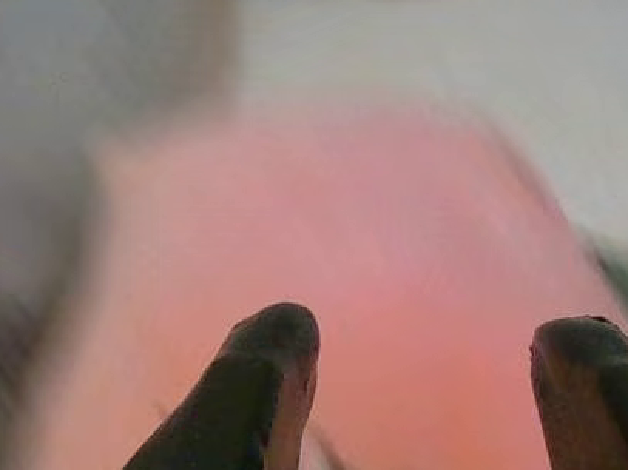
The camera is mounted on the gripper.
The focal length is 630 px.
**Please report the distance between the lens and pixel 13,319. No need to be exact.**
It's about 29 cm away.

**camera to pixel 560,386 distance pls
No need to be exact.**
Looks like 9 cm.

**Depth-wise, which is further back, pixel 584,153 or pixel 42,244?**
I'd go with pixel 584,153.

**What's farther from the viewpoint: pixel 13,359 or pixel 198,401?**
The farther one is pixel 13,359.

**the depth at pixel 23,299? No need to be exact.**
30 cm, roughly.

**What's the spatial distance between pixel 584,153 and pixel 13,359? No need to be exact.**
I get 43 cm.

